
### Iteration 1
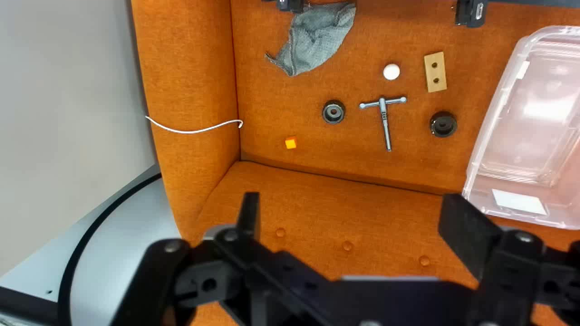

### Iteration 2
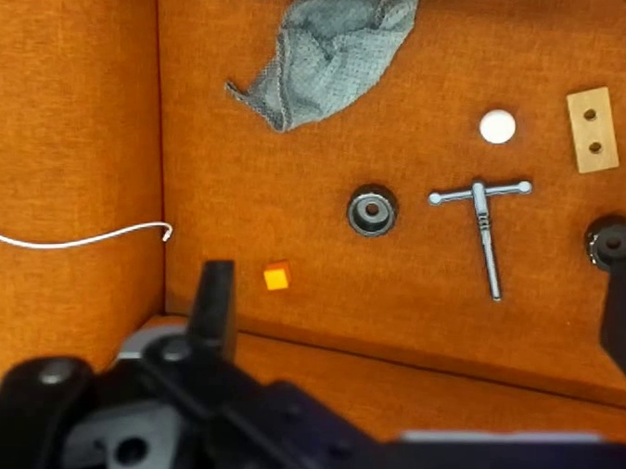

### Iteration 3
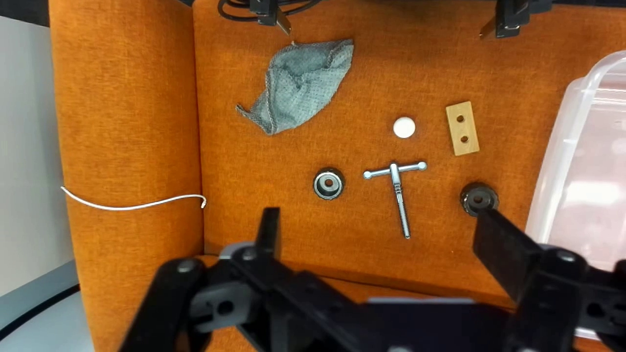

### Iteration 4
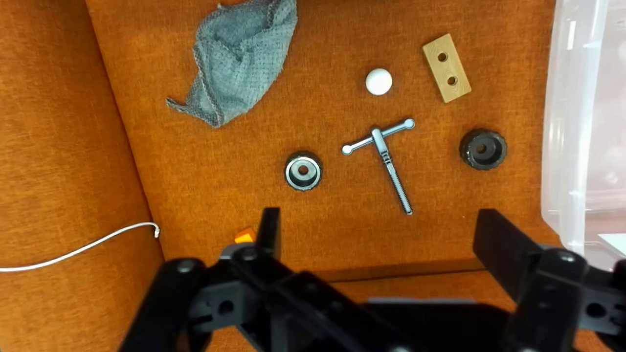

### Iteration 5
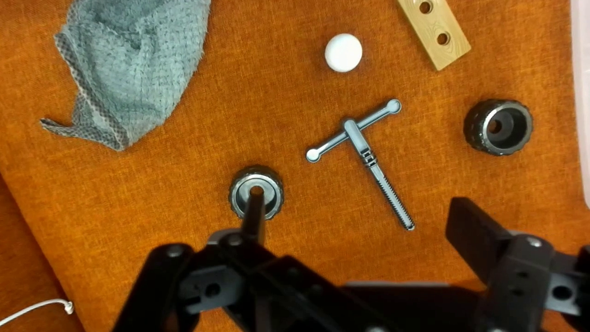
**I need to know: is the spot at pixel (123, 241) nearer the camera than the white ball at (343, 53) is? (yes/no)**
no

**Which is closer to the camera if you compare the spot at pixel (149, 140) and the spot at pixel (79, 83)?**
the spot at pixel (79, 83)

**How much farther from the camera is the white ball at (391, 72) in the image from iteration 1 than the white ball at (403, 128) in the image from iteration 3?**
16.3 cm

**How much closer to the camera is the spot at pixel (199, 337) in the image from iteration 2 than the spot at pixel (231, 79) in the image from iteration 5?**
22.9 cm

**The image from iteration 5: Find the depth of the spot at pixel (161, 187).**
around 37.2 cm

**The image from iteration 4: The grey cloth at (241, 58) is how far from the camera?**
around 50.2 cm

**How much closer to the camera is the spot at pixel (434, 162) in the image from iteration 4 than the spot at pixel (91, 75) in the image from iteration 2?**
19.3 cm

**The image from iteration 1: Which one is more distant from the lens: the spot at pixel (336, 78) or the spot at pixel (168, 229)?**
the spot at pixel (168, 229)

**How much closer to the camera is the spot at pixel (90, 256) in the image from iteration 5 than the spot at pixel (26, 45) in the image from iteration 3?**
24.6 cm

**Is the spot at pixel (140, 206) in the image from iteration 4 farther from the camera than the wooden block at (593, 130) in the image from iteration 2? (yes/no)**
no

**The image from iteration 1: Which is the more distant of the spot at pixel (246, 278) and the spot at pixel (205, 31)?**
the spot at pixel (205, 31)

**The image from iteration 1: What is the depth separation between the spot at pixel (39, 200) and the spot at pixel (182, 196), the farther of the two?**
around 32.8 cm

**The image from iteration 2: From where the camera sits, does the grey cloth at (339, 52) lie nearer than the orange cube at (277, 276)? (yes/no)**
yes

